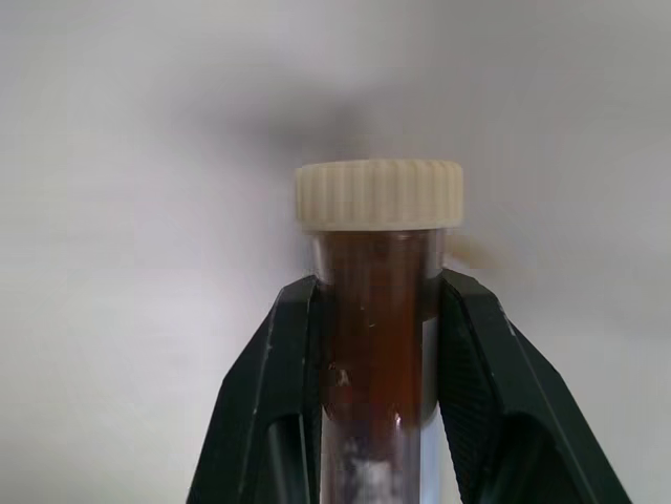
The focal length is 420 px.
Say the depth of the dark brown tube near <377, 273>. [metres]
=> approximately 0.074 metres
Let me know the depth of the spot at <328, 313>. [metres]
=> approximately 0.080 metres
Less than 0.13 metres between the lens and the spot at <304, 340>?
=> yep
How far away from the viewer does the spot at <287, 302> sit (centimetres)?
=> approximately 7.6 centimetres
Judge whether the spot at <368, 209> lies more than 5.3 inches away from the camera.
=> nope
